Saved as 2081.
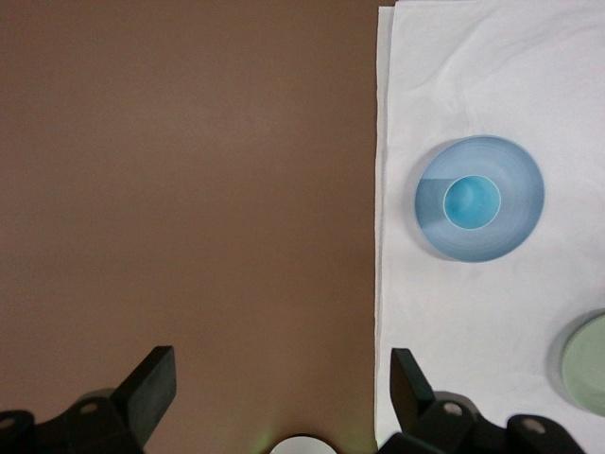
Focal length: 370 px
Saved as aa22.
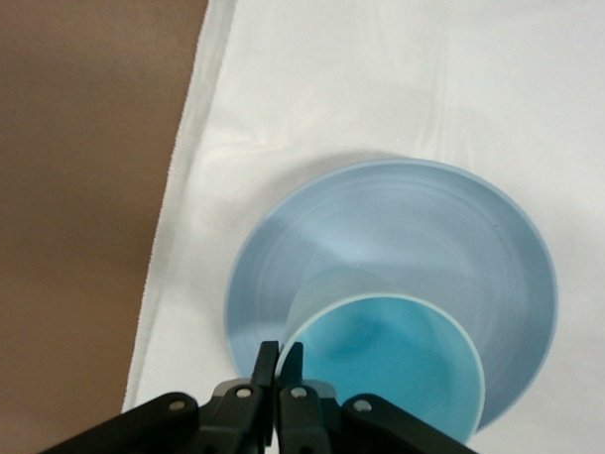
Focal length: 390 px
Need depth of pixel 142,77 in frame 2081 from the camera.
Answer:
0.578 m.
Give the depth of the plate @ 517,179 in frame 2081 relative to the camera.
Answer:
0.564 m.
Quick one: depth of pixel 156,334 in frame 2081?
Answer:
0.663 m.
